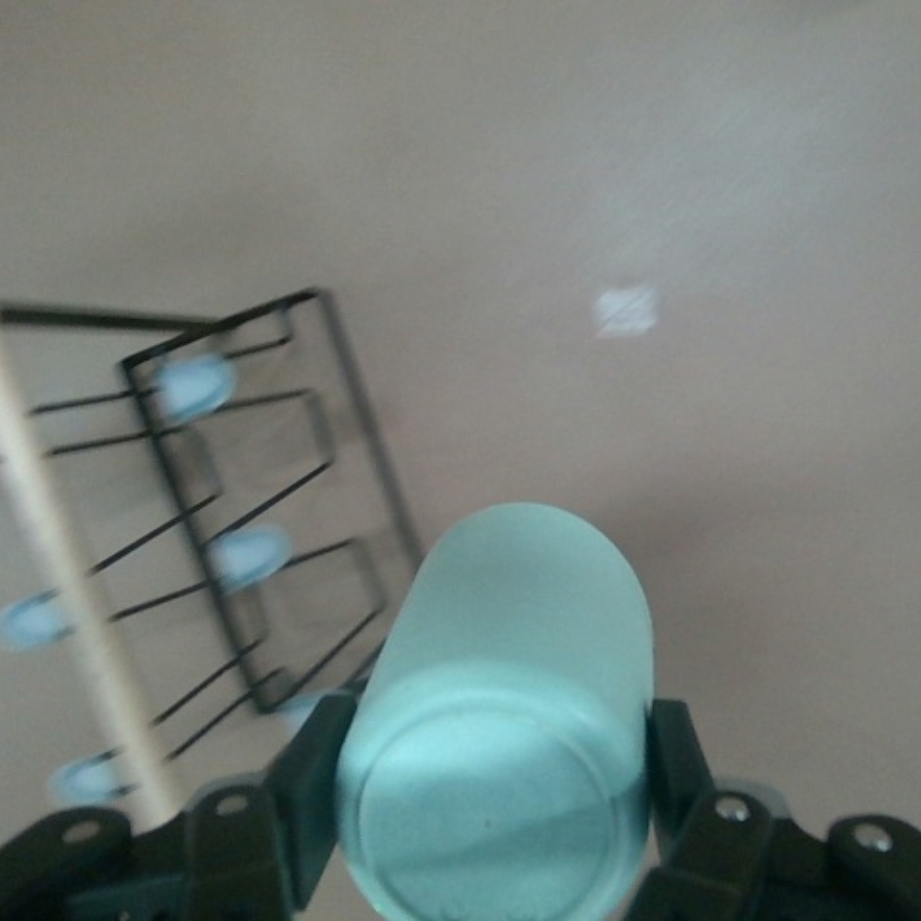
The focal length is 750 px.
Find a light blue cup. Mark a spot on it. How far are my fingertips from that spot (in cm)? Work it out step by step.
Where the fingertips would meet: at (508, 733), depth ≈ 16.4 cm
Light blue cup: at (490, 791), depth ≈ 12.4 cm
Ahead = object depth - fingertip depth = 12.4 - 16.4 = -4.0 cm
Right of the fingertips ≈ 0.0 cm
Down from the fingertips ≈ -0.5 cm
Total distance = sqrt(ahead^2 + right^2 + down^2) = sqrt((-4.0)^2 + 0.0^2 + (-0.5)^2) = 4.0 cm
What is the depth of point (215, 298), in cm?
42.2
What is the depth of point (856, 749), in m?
0.422
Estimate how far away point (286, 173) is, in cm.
40.7
